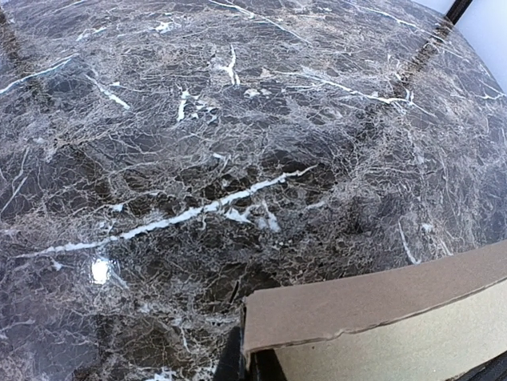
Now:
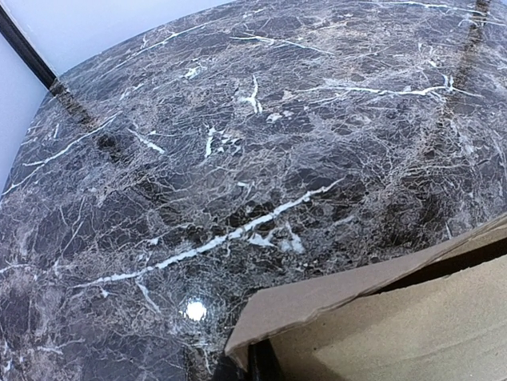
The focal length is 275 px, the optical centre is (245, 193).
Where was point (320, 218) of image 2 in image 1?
[294, 200]
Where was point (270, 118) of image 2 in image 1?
[248, 93]
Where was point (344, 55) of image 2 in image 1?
[321, 48]
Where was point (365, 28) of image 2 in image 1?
[342, 26]
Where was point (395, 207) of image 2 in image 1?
[359, 199]
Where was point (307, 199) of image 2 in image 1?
[283, 180]
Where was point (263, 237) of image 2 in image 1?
[240, 213]
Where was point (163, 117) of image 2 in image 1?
[129, 68]
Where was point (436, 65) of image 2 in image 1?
[400, 78]
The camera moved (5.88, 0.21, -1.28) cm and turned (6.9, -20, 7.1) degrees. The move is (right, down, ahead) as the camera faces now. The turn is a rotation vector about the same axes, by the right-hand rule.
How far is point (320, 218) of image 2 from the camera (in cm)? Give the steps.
Match in image 1: (294, 200)
Lens distortion: small
Corrected for the turn = (294, 200) rotated by (-6.9, 20, -7.1) degrees = (408, 223)
Shift in x = 408 - 320 = 88 px
Pixels from centre = 408 - 245 = 163 px
Depth = (focal length * move right - pixels from centre * move ahead) / shift = (275 * 5.88 - 163 * (-1.28)) / 88 = (1617 - (-208.64)) / 88 = 1825.64 / 88 = 20.7 cm
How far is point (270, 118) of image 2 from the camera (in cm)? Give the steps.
Match in image 1: (248, 93)
Lens distortion: small
Corrected for the turn = (248, 93) rotated by (-6.9, 20, -7.1) degrees = (335, 119)
Shift in x = 335 - 270 = 65 px
Pixels from centre = 335 - 245 = 90 px
Depth = (focal length * move right - pixels from centre * move ahead) / shift = (275 * 5.88 - 90 * (-1.28)) / 65 = (1617 - (-115.2)) / 65 = 1732.2 / 65 = 26.6 cm
